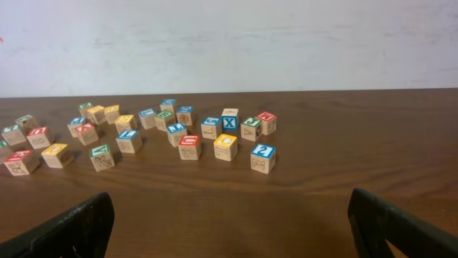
The forward distance from the fingertips along the tool axis to the green block seen at (99,150) is 25.5 centimetres.
Aligning the TCP with the green block seen at (99,150) requires a shift to the left.
The red-lettered cube seen at (189,146) sits 28.5 centimetres from the gripper's fingertips.
